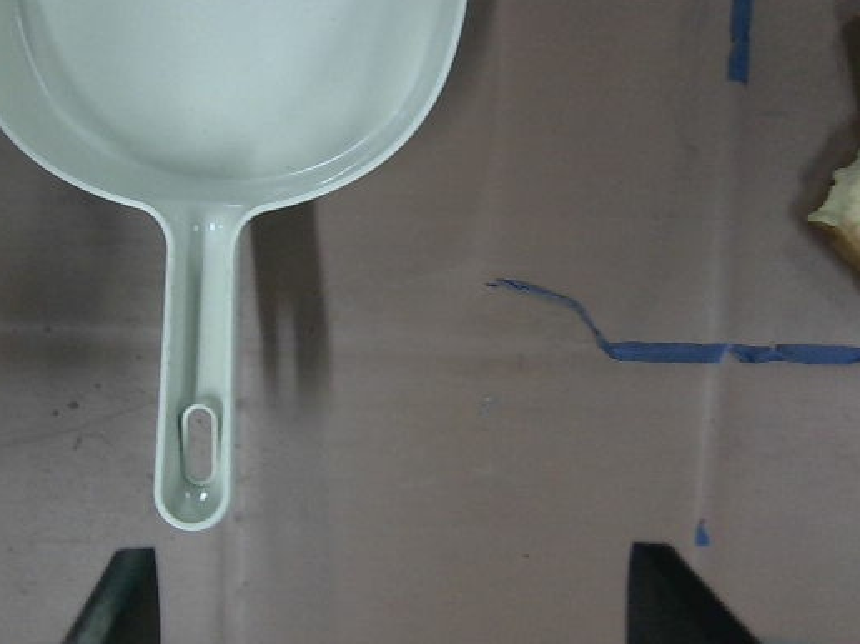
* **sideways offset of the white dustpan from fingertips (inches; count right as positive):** -3
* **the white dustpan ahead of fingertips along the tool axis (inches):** 9
